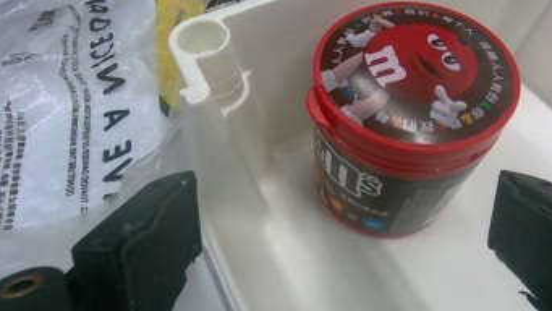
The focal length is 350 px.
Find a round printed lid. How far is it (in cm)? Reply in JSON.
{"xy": [416, 73], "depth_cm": 10.4}
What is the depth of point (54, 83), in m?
0.195
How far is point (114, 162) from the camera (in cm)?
17.7
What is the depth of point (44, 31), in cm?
21.7
